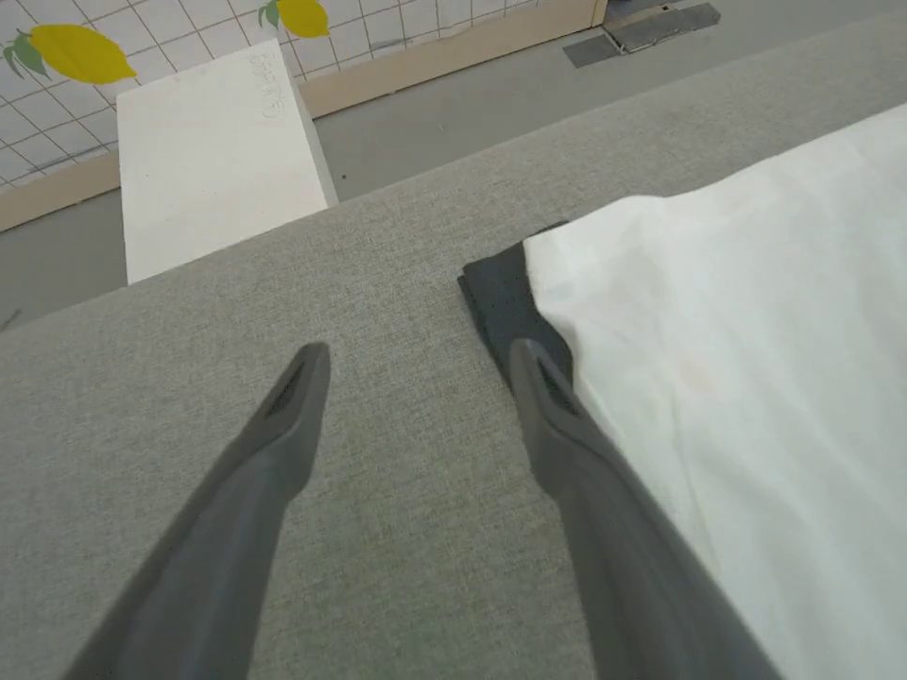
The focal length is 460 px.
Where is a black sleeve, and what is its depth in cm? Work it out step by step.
Location: (496, 292)
Opposite edges: (482, 339), (540, 313)
Apparent size = sqrt((540 - 482)**2 + (339 - 313)**2) = 64 px
Actual size ~ 2.2 cm
Distance = focal length * actual size / apparent size = 460 * 2.2 / 64 = 15.8 cm
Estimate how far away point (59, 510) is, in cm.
16.6
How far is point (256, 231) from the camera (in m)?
0.48
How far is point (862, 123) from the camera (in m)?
0.18
